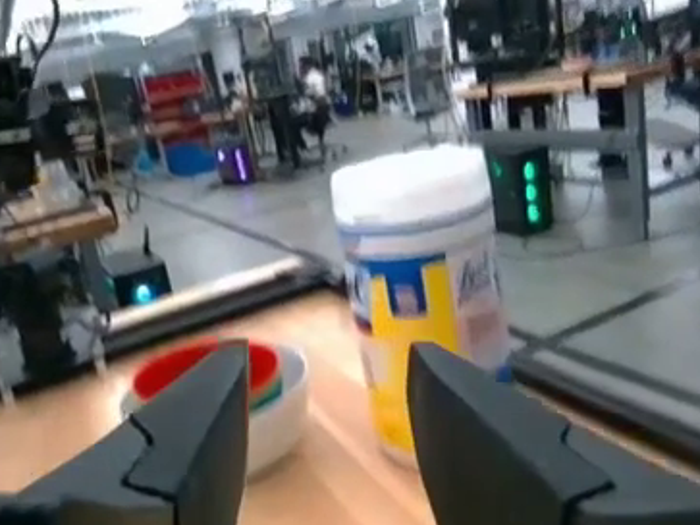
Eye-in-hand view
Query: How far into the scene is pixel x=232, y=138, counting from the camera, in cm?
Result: About 579.2 cm.
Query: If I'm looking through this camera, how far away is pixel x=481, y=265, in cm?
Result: About 41.6 cm from the camera.
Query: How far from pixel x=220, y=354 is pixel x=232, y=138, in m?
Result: Best guess: 5.920 m.
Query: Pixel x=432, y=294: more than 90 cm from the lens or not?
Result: no
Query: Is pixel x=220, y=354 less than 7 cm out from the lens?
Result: no
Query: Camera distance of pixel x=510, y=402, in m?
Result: Approximately 0.083 m.
